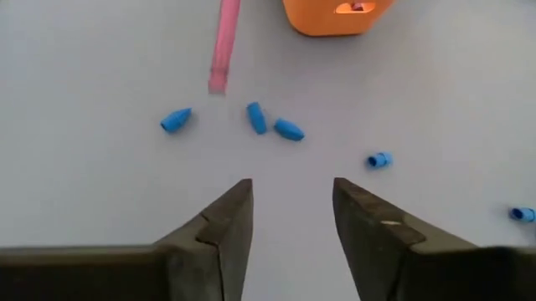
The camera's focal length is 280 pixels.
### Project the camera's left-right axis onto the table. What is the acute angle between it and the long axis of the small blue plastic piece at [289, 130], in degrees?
27

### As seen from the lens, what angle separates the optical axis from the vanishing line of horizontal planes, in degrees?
68

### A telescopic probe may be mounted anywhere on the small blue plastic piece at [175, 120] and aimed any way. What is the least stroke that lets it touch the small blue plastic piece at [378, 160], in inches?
6

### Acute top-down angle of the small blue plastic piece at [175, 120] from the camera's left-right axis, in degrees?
50

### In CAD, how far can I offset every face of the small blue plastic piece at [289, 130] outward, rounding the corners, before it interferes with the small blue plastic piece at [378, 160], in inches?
2

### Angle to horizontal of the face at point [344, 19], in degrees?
81

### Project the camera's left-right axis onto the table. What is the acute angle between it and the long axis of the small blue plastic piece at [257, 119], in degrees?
66

